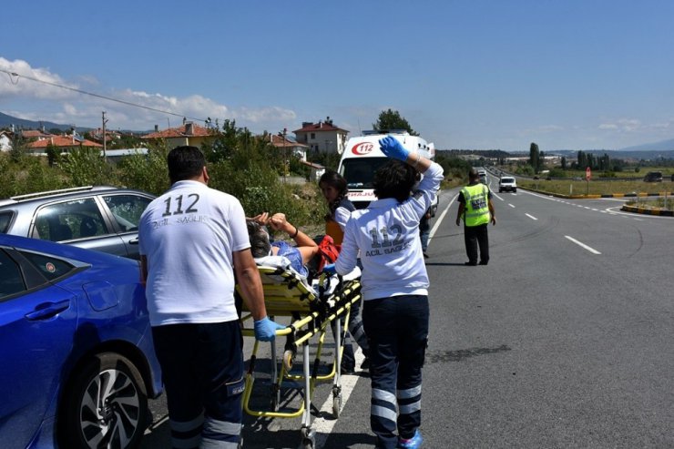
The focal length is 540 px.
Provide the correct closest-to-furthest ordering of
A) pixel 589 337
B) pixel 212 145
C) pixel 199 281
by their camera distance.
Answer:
pixel 199 281
pixel 589 337
pixel 212 145

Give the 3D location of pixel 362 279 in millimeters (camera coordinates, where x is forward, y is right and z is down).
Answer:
(3484, 168, 354)

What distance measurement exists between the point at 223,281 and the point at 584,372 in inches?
139

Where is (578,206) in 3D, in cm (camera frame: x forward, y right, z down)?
(3012, 1356, -102)

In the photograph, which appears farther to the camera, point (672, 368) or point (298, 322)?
point (672, 368)

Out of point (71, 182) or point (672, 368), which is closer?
point (672, 368)

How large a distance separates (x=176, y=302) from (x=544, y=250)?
1097 centimetres

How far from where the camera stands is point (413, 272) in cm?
342

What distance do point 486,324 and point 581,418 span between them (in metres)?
2.60

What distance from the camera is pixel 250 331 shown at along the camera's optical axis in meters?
4.15

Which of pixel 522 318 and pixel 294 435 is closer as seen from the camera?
pixel 294 435

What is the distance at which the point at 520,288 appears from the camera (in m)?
8.40

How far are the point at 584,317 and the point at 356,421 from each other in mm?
3873

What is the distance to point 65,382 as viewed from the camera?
9.83ft

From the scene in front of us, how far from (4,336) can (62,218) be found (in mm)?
4046

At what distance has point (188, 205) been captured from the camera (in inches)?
108

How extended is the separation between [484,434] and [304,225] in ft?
52.6

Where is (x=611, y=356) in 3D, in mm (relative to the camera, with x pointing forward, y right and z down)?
(5117, 2616, 1258)

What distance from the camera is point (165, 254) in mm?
2736

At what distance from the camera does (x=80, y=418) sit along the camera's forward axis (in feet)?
10.1

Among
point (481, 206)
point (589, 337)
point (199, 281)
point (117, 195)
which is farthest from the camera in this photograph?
point (481, 206)

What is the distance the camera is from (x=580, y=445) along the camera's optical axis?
346cm

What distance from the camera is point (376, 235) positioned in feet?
11.2
